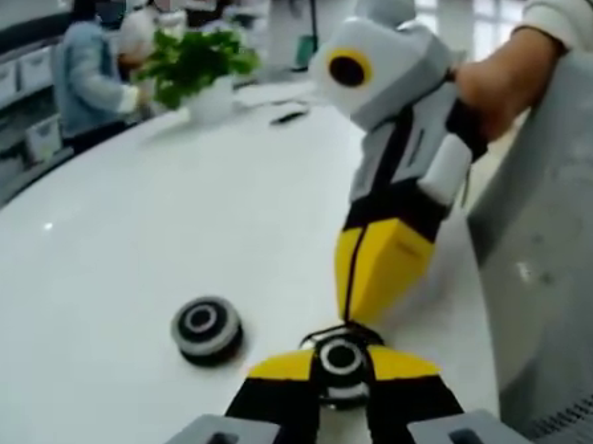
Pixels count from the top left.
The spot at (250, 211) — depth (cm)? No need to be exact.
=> 29 centimetres
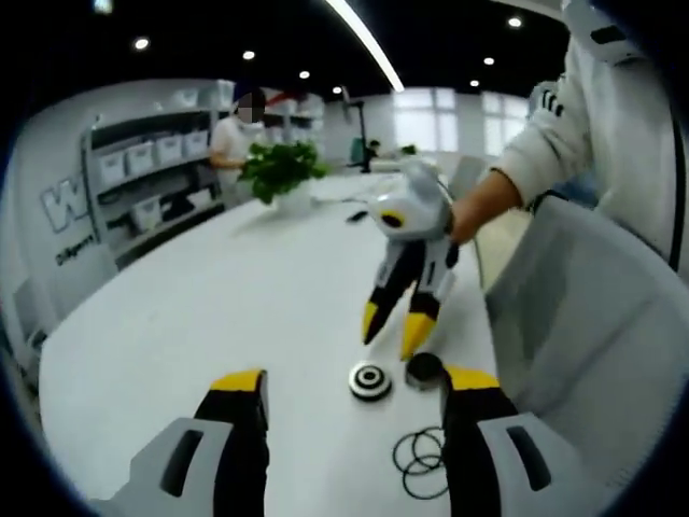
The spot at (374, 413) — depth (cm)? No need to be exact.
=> 19 centimetres
